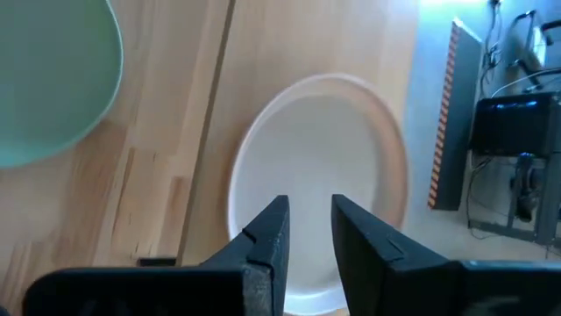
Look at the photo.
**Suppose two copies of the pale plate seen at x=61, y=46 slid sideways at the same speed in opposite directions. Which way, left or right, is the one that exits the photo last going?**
right

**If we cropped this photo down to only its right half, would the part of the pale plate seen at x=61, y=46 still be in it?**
no

